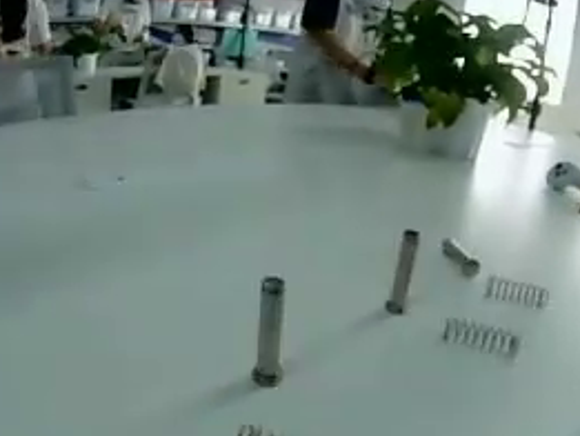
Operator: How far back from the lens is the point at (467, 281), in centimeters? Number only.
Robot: 37.8
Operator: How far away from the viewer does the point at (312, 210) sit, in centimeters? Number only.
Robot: 51.6
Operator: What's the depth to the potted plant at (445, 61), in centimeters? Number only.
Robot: 80.8
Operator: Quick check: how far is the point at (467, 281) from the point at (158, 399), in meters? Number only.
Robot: 0.272
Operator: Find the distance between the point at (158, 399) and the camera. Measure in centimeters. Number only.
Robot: 22.4
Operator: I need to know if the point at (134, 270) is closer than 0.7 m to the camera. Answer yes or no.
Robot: yes
